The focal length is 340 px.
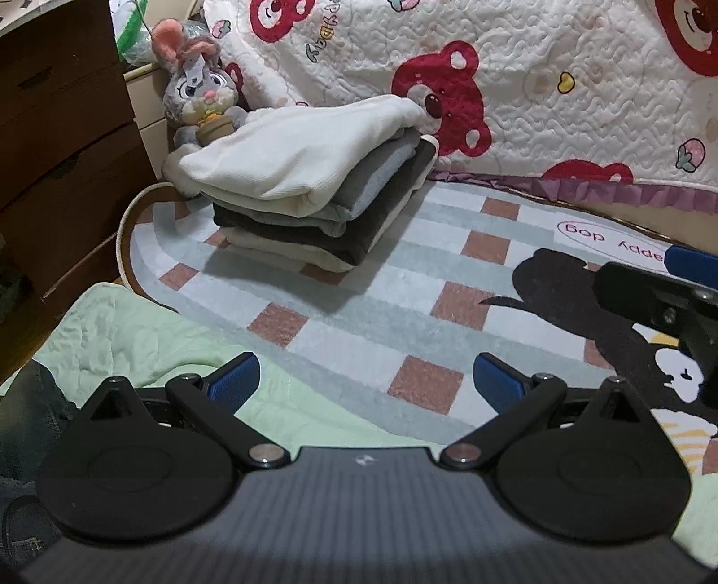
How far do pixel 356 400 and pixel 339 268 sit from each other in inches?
7.88

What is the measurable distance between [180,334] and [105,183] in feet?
1.245

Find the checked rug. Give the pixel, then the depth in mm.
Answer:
[404, 287], 447 mm

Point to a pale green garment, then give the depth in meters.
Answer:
(135,341), 0.376 meters

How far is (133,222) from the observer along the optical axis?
52.8 centimetres

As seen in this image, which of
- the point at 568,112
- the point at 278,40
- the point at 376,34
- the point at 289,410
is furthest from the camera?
the point at 278,40

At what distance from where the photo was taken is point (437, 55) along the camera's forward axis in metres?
0.552

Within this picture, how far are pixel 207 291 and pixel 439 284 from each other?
345 mm

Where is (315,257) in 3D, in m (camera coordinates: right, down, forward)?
(-0.069, -0.030, 0.478)

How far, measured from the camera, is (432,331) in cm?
38.5

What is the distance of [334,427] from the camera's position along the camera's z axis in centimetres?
27.7

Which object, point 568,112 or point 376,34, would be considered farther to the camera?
point 376,34

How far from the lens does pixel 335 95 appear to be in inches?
28.56

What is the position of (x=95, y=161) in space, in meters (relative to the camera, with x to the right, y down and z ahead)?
(-0.503, -0.221, 0.447)

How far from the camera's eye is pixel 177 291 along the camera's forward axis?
0.489 meters

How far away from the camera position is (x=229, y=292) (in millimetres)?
471

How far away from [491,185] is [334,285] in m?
0.420

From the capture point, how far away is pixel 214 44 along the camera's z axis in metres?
0.648

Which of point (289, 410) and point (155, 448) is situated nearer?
point (155, 448)
